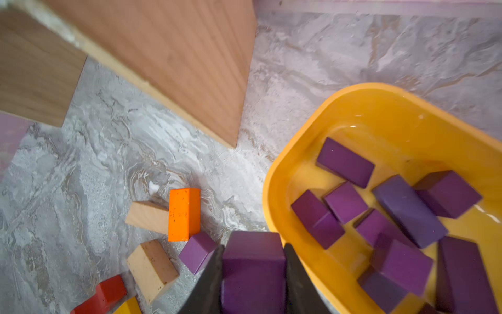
Which of the two gets the larger horizontal pixel coordinate, the purple cube seen at 337,159 or the small purple brick seen at 199,247? the purple cube
If the purple cube seen at 337,159 had to be moved to sit on the centre marker, should it go right or left? left
